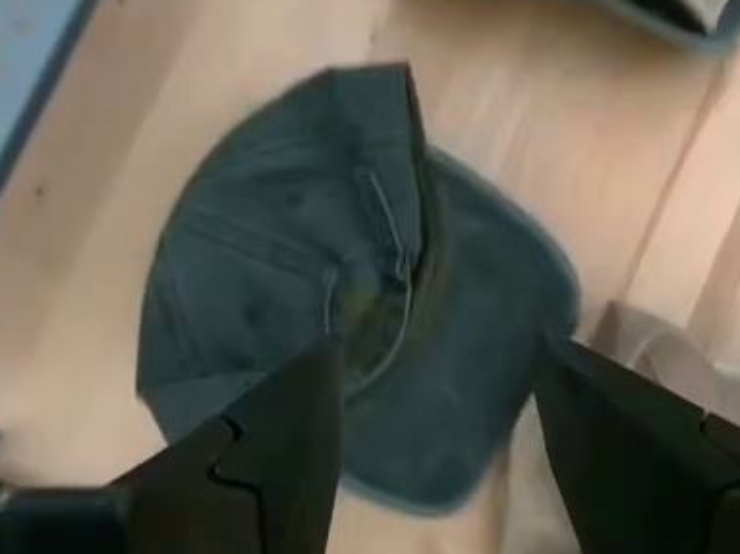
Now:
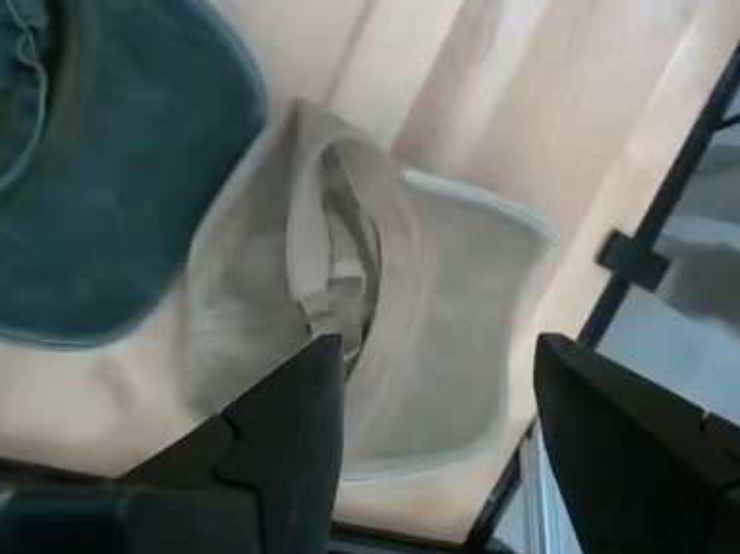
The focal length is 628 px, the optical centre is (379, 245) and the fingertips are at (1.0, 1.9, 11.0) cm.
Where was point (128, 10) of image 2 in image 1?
[477, 235]
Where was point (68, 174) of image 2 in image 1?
[421, 366]
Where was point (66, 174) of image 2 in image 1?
[420, 366]
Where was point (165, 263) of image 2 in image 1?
[486, 445]
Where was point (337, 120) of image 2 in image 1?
[655, 318]
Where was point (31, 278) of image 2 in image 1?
[394, 454]
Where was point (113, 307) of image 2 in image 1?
[451, 481]
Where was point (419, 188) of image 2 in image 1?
[727, 377]
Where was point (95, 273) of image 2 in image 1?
[438, 451]
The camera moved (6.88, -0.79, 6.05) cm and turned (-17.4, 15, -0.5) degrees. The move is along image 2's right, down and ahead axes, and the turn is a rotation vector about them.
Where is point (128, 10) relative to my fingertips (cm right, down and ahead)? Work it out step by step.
Same point in image 1: (477, 235)
Lens distortion: small
Corrected for the turn = (477, 235) rotated by (17.4, -15, 0.5) degrees = (312, 37)
Parallax in x = 312 - 128 = 184 px
Pixels from centre = 312 - 379 = -67 px
Depth = (focal length · move right - pixels from centre · move ahead) / parallax = (628 · 6.88 - (-67) · 6.05) / 184 = (4320.64 - (-405.35)) / 184 = 4725.99 / 184 = 25.7 cm
Right of the camera ≈ -10.4 cm
Down from the camera ≈ -9.7 cm
Offset = (right, down, depth) - fingertips = (-10.4, -9.7, 25.7) - (1.0, 1.9, 11.0) = (-11.4, -11.6, 14.7) cm
Is that point where the fingertips would close? no
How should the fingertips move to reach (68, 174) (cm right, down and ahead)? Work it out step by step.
Same point in image 1: (421, 366)
Lens distortion: small
Corrected for the turn = (421, 366) rotated by (17.4, -15, 0.5) degrees = (254, 172)
Parallax in x = 254 - 68 = 186 px
Pixels from centre = 254 - 379 = -125 px
Depth = (focal length · move right - pixels from centre · move ahead) / parallax = (628 · 6.88 - (-125) · 6.05) / 186 = (4320.64 - (-756.25)) / 186 = 5076.89 / 186 = 27.3 cm
Right of the camera = (x - centre x) · depth / focal length = (68 - 379) · 27.3 / 628 = -13.5 cm
Down from the camera = (y - centre y) · depth / focal length = (174 - 245) · 27.3 / 628 = -3.1 cm
Offset = (right, down, depth) - fingertips = (-13.5, -3.1, 27.3) - (1.0, 1.9, 11.0) = (-14.5, -5.0, 16.3) cm
Is that point where the fingertips would close? no
